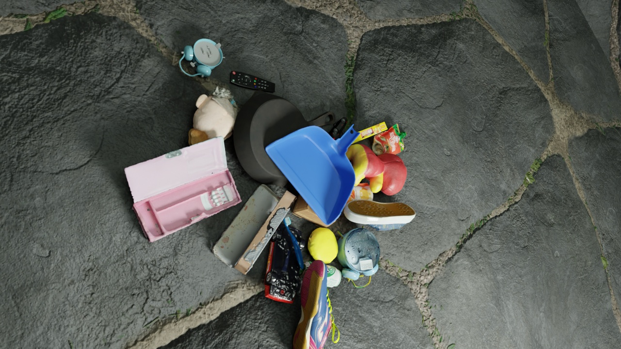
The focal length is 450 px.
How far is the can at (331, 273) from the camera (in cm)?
111.6
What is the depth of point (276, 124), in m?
1.13
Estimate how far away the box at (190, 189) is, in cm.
98.7
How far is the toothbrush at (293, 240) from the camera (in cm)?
107.0
